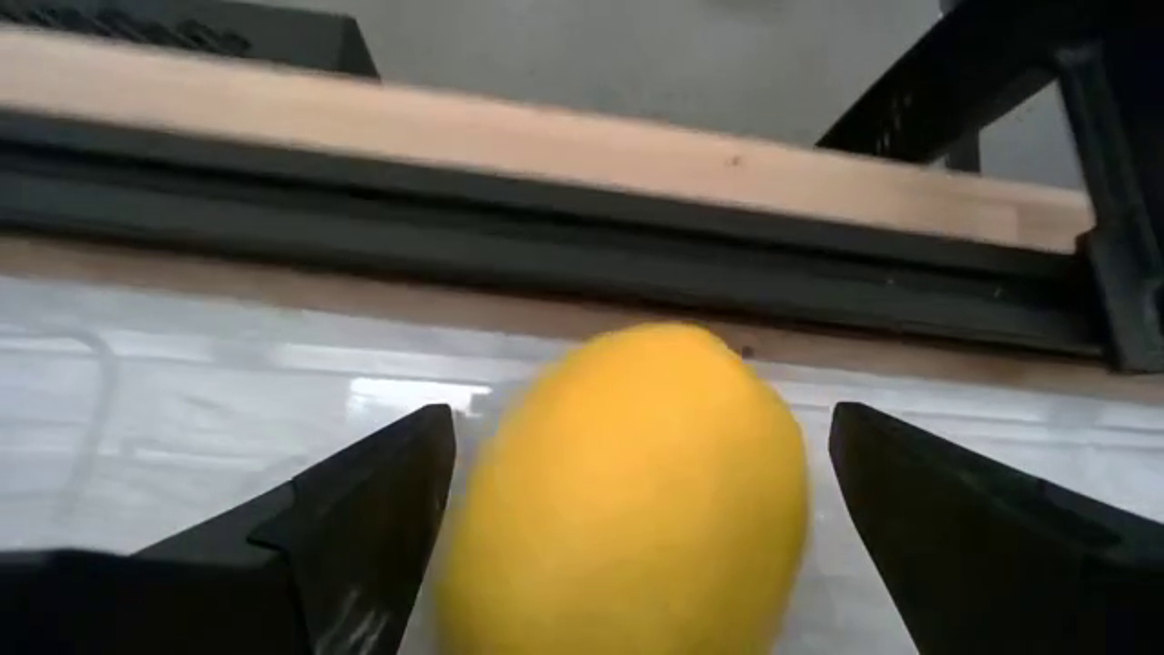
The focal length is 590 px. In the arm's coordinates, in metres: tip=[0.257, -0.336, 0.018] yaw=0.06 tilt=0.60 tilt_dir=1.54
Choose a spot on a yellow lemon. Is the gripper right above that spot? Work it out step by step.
Yellow lemon: pixel (626, 492)
Spot straight below the gripper: (642, 430)
Error right in the picture: about -0.006 m
Error up in the picture: about -0.011 m
Picture right, in the arm's axes = (cos(yaw), sin(yaw)) = (cos(0.06), sin(0.06)) = (0.998, 0.060)
Picture up, in the arm's axes = (-sin(yaw), cos(yaw)) = (-0.060, 0.998)
Move = error right * picture right + error up * picture up = -0.006 * (0.998, 0.060) + (-0.011) * (-0.060, 0.998) = (-0.005, -0.011) m
New position = tip + move = (0.257, -0.336) + (-0.005, -0.011) = (0.252, -0.347) m
Distance to move = sqrt((-0.005)^2 + (-0.011)^2) = 0.012 m
Lined up (within 0.02 m)? 0.012 < 0.02, so yes
